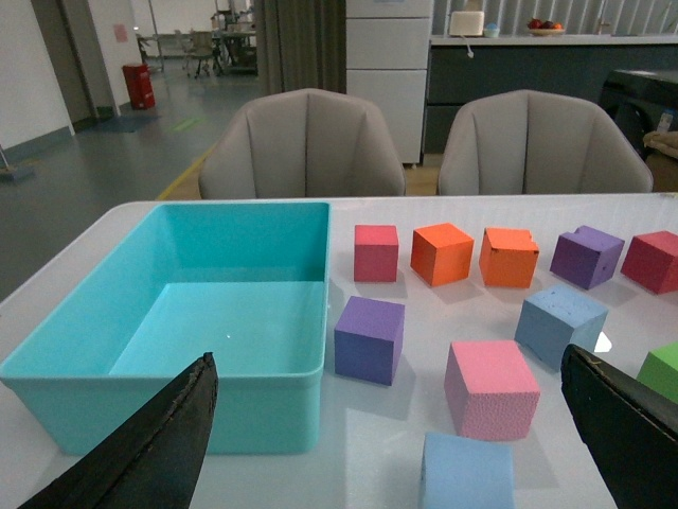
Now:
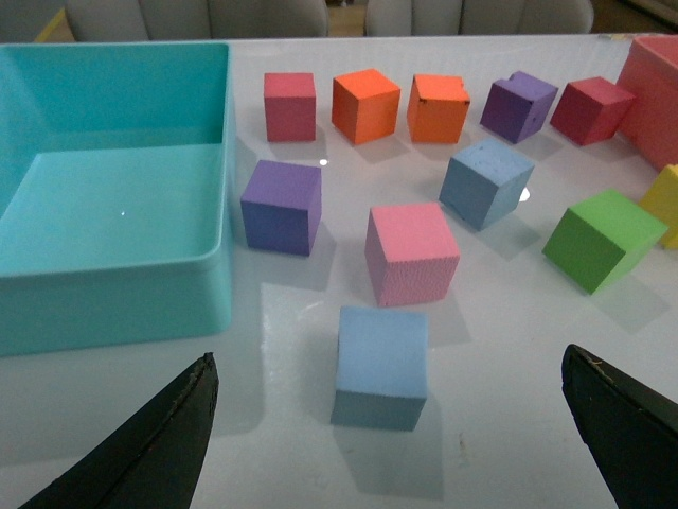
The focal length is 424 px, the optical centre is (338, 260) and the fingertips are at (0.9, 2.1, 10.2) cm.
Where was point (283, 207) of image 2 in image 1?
[371, 337]
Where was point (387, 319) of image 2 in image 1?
[471, 448]
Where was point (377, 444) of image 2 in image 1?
out of view
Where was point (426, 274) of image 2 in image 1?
[507, 408]
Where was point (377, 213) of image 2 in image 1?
[457, 347]
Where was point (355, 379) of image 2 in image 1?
[441, 504]
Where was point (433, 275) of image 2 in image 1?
[514, 410]
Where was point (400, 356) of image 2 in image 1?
[486, 488]
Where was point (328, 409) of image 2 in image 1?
out of view
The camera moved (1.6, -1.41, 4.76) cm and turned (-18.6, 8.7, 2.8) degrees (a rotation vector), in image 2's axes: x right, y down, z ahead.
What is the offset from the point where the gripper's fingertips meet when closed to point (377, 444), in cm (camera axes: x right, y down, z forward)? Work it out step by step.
In image 1: out of view, so can't triangulate
Depth by eye ≈ 28.5 cm
Right of the camera = (x - centre x) × depth / focal length = (377 - 338) × 28.5 / 424 = 2.6 cm
Down from the camera = (y - centre y) × depth / focal length = (444 - 260) × 28.5 / 424 = 12.4 cm
From the fingertips = (right, down, depth) - fingertips = (2.6, 12.4, 28.5) - (0.9, 2.1, 10.2) = (1.7, 10.3, 18.3) cm
Between the fingers? no
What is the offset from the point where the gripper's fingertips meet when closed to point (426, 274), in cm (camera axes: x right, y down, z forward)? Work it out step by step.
In image 1: (507, 408)
Lens distortion: small, but there's too little parallax to triangulate reliably
Depth by eye ≈ 33.0 cm
Right of the camera = (x - centre x) × depth / focal length = (426 - 338) × 33.0 / 424 = 6.8 cm
Down from the camera = (y - centre y) × depth / focal length = (274 - 260) × 33.0 / 424 = 1.1 cm
From the fingertips = (right, down, depth) - fingertips = (6.8, 1.1, 33.0) - (0.9, 2.1, 10.2) = (5.9, -1.0, 22.8) cm
Between the fingers? no
